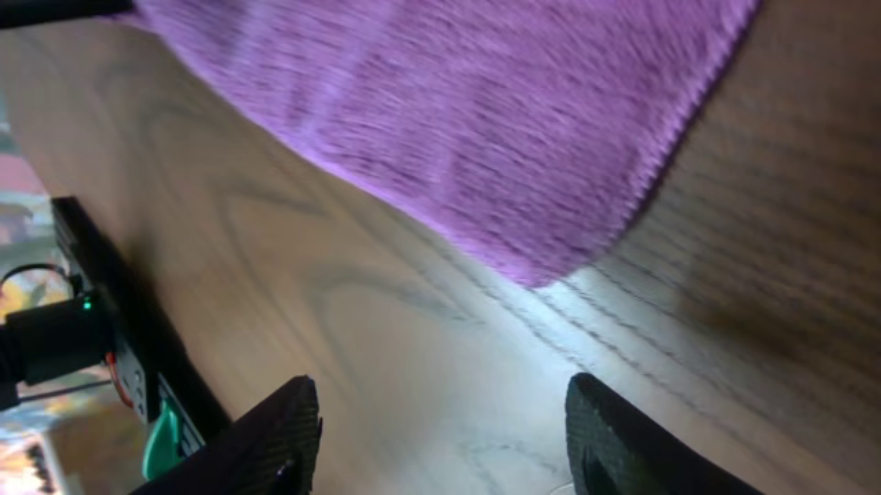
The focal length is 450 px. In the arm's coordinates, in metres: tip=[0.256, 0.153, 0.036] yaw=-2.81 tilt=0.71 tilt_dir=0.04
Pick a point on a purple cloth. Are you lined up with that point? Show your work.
Purple cloth: pixel (497, 110)
Spot straight below the gripper: (542, 333)
Gap right in the image ≈ -0.015 m
Gap up in the image ≈ 0.063 m
Image right, in the arm's axes = (cos(yaw), sin(yaw)) = (cos(-2.81), sin(-2.81)) = (-0.946, -0.326)
Image up, in the arm's axes = (-sin(yaw), cos(yaw)) = (0.326, -0.946)
Move = gap right × image right + gap up × image up = -0.015 × (-0.946, -0.326) + 0.063 × (0.326, -0.946) = (0.035, -0.055) m
Target = tip + move = (0.256, 0.153) + (0.035, -0.055) = (0.291, 0.098) m
Distance to move = √(0.035² + (-0.055)²) = 0.065 m
Lined up (within 0.02 m)? 0.065 ≥ 0.02, so no
